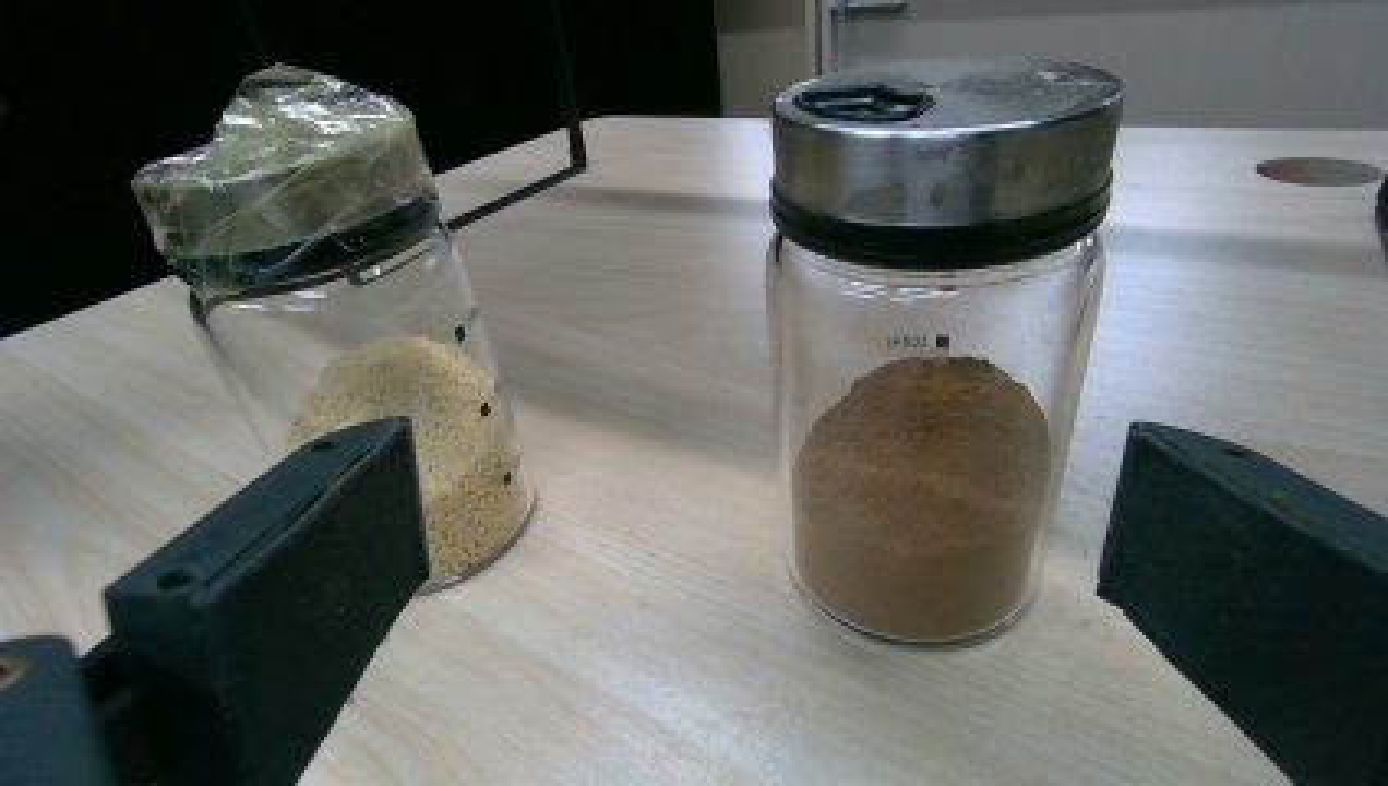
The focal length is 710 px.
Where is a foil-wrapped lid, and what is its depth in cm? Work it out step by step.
Pixel: (306, 178)
Edges: (151, 226), (413, 121)
Size in pixels = √((413 − 151)² + (226 − 121)²) = 282 px
True size ≈ 5.3 cm
Depth = focal length × true size / size in pixels = 710 × 5.3 / 282 = 13.3 cm
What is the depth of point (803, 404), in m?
0.135
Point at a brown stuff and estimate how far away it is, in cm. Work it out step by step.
Pixel: (921, 466)
Edges: (793, 499), (1042, 499)
Size in pixels = 1042 − 793 = 249 px
True size ≈ 4.8 cm
Depth = focal length × true size / size in pixels = 710 × 4.8 / 249 = 13.7 cm
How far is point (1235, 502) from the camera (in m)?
0.068
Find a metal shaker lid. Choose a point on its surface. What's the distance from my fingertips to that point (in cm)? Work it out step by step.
Where the fingertips would meet: at (749, 434), depth ≈ 11.2 cm
Metal shaker lid: at (947, 152), depth ≈ 9.8 cm
Forward = object depth − fingertip depth = 9.8 − 11.2 = -1.4 cm
Right of the fingertips ≈ 2.6 cm
Down from the fingertips ≈ -4.0 cm
Straight-line distance = √(forward² + right² + down²) = √((-1.4)² + 2.6² + (-4.0)²) = 5.0 cm
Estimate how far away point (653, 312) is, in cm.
30.9
